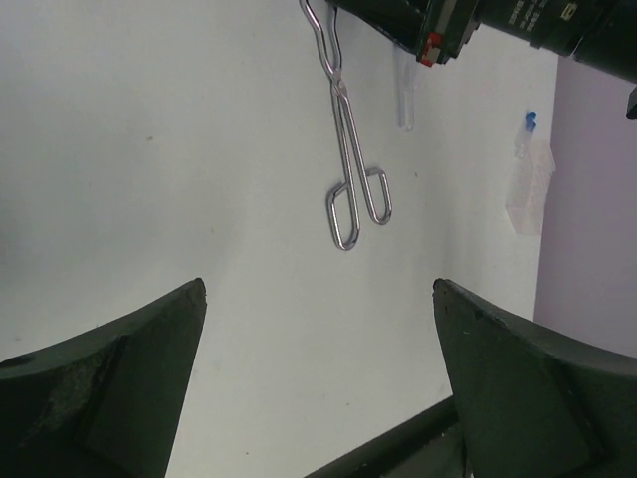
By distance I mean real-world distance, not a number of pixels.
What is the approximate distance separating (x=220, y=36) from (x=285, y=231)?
0.116 m

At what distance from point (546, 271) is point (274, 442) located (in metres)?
0.759

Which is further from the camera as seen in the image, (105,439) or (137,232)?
(137,232)

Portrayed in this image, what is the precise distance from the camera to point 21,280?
14.9 cm

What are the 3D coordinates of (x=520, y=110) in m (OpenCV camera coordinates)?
(0.309, -0.206, 0.601)

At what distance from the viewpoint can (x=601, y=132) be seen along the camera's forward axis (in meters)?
0.770

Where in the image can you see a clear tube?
[403,100]

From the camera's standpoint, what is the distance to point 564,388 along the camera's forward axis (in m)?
0.067

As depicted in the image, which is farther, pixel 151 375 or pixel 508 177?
pixel 508 177

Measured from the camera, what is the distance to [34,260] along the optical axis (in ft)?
0.496

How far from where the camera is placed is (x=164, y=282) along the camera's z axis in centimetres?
19.3

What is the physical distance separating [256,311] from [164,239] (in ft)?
0.243

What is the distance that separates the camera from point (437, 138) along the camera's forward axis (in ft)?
1.305

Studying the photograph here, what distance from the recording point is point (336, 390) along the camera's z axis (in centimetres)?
30.4

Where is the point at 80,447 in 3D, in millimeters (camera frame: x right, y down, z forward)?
(-46, 39, 73)

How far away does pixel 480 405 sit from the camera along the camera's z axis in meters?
0.104

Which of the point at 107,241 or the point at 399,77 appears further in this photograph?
the point at 399,77

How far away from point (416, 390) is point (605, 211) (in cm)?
61.8
